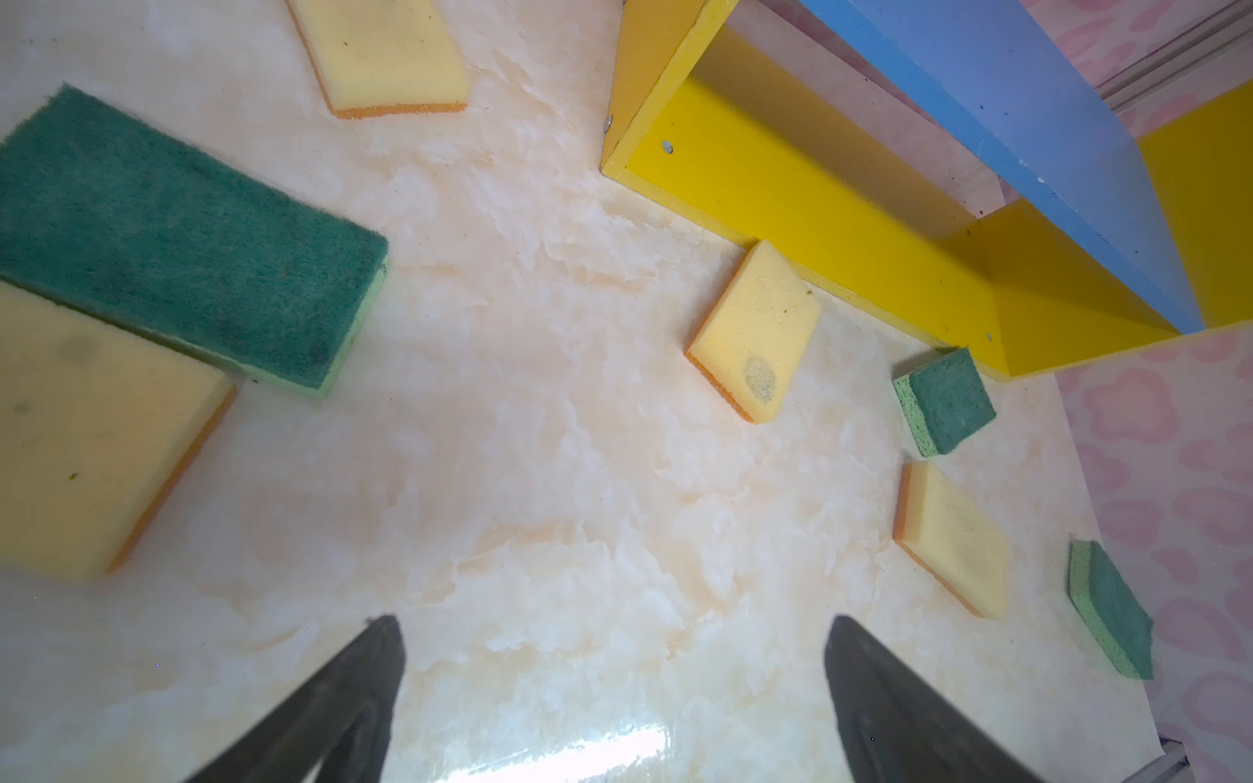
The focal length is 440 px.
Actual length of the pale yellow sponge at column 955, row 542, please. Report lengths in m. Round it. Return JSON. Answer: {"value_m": 0.12}
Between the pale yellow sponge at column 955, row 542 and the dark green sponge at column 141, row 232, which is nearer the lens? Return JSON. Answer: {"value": "dark green sponge"}
